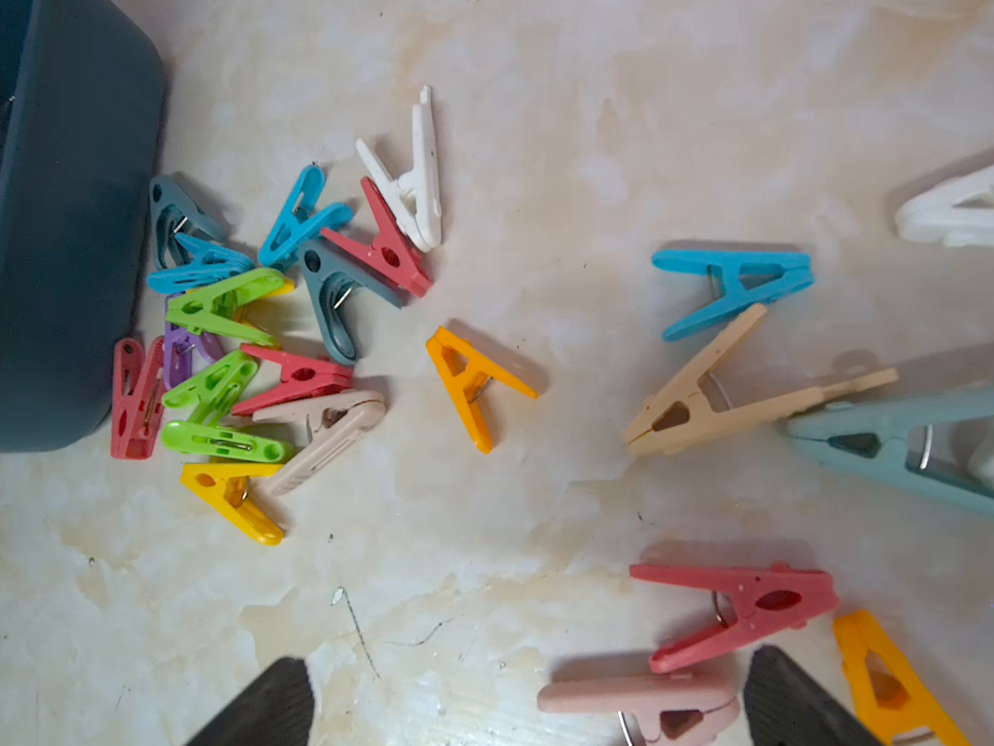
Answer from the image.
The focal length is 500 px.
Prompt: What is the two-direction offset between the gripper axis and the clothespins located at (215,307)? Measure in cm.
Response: Move 14.3 cm to the left and 2.3 cm up.

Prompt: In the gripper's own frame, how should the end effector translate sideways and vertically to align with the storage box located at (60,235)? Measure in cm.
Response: To line the gripper up with the storage box located at (60,235) in its own frame, it should move 21.1 cm to the left and 5.0 cm up.

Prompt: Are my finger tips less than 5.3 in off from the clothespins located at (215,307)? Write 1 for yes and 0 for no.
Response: 0

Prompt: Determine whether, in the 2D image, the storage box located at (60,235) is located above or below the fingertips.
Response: In the 2D image, the storage box located at (60,235) is above the fingertips.

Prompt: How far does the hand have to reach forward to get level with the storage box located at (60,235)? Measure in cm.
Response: About 16.5 cm.

